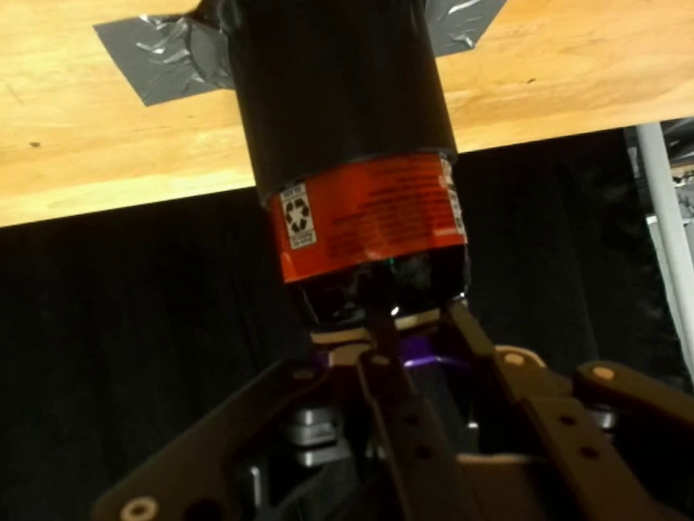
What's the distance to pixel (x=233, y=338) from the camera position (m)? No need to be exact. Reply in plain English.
The camera depth at pixel (x=233, y=338) is 0.63 m.
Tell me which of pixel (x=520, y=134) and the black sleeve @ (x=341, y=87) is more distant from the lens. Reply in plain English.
Between pixel (x=520, y=134) and the black sleeve @ (x=341, y=87), the greater distance from the camera belongs to pixel (x=520, y=134).
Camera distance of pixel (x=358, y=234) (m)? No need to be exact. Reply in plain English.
Along the camera's viewing axis, pixel (x=358, y=234) is 0.16 m out.
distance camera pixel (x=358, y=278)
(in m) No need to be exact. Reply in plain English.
From the viewpoint of this photo, pixel (x=358, y=278) is 0.16 m away.
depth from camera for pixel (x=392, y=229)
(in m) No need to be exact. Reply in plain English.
In this image, the depth of pixel (x=392, y=229) is roughly 0.16 m.
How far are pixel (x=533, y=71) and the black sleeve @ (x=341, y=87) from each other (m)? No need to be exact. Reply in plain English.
The distance separating pixel (x=533, y=71) and the black sleeve @ (x=341, y=87) is roughly 0.22 m.
